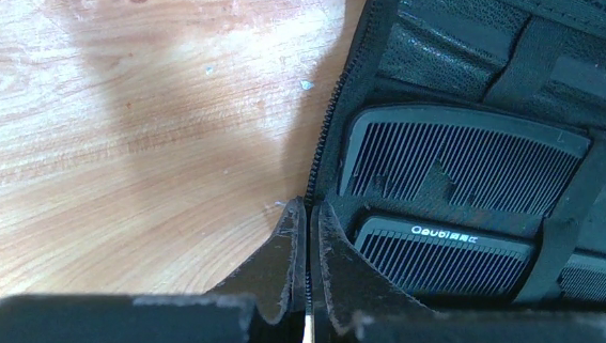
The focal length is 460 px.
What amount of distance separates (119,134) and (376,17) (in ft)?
0.258

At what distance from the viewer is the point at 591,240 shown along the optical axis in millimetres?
194

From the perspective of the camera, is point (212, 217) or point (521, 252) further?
point (521, 252)

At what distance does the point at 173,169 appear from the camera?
136 mm

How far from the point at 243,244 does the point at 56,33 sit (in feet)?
0.269

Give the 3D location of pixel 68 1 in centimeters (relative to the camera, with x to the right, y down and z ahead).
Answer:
(-5.6, -4.1, 11.1)

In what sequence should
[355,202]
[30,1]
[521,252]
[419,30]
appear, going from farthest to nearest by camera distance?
[521,252]
[355,202]
[419,30]
[30,1]

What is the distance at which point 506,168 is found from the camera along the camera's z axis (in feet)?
0.532

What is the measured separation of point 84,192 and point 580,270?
7.78 inches

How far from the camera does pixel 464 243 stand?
0.560 feet

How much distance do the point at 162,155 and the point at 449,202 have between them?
0.098 metres

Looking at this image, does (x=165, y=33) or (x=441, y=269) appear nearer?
(x=165, y=33)

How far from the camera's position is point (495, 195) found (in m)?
0.166

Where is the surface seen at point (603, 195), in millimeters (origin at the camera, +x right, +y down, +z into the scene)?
(121, 9, 183)

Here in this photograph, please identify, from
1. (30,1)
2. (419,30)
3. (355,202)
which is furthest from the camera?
(355,202)

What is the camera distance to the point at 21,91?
116 mm

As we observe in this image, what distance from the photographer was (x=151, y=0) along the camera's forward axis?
0.116 meters

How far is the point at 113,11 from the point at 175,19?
15 millimetres

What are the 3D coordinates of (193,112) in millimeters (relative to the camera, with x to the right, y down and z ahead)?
(-31, -17, 131)

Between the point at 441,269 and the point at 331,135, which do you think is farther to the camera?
the point at 441,269

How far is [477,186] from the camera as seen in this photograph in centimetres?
16.3

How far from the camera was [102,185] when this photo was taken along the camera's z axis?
0.132m

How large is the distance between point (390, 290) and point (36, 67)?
0.100 m
